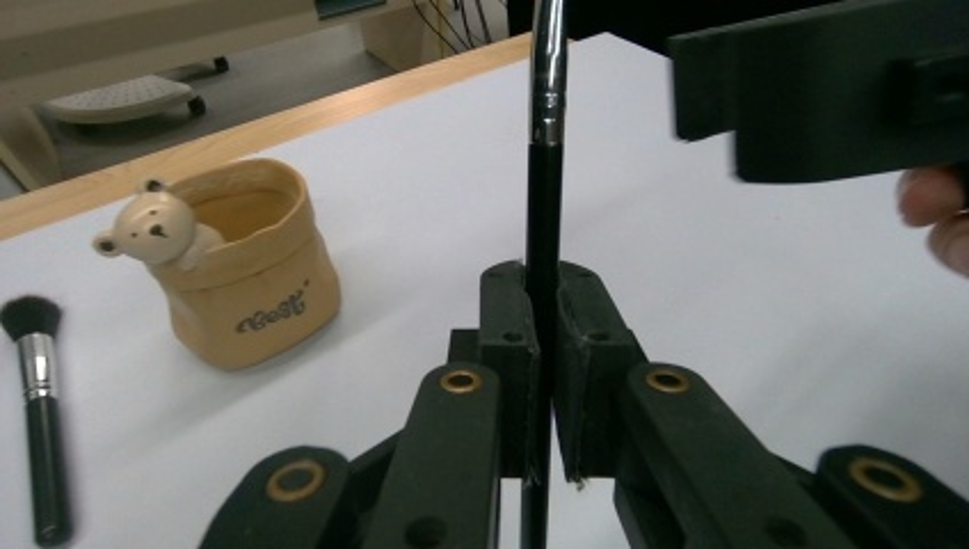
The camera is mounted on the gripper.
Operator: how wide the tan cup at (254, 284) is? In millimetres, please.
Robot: 87 millimetres.
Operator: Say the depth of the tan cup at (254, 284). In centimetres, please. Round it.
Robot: 22 centimetres.
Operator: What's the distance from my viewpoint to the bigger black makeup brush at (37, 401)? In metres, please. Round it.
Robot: 0.23 metres.
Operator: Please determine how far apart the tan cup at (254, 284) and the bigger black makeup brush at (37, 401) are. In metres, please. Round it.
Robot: 0.12 metres.
